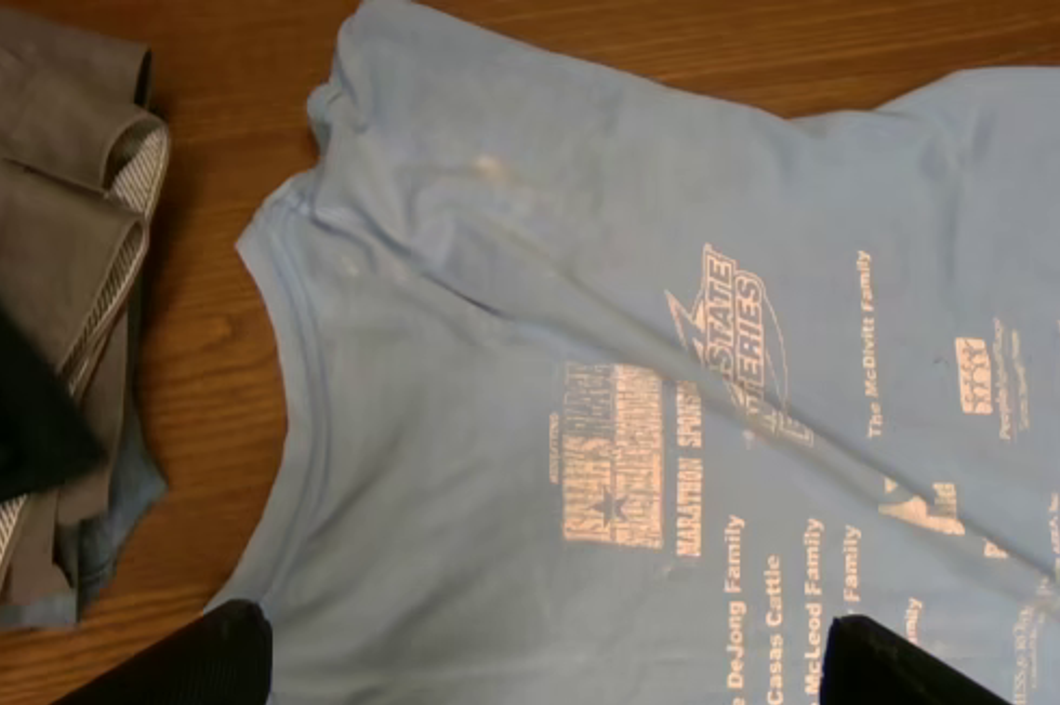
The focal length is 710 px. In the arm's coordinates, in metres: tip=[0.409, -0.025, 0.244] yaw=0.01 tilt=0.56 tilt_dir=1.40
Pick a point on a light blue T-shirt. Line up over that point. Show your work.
Light blue T-shirt: pixel (749, 375)
Spot straight below the gripper: (493, 506)
Error right in the picture ≈ 0.131 m
Error up in the picture ≈ 0.067 m
Picture right, in the arm's axes = (cos(yaw), sin(yaw)) = (cos(0.01), sin(0.01)) = (1.000, 0.010)
Picture up, in the arm's axes = (-sin(yaw), cos(yaw)) = (-0.010, 1.000)
Move = error right × picture right + error up × picture up = 0.131 × (1.000, 0.010) + 0.067 × (-0.010, 1.000) = (0.130, 0.068) m
Target = tip + move = (0.409, -0.025) + (0.130, 0.068) = (0.539, 0.043) m
Distance to move = √(0.130² + 0.068²) = 0.147 m
Already lined up (within 0.02 m)? 0.147 ≥ 0.02, so no
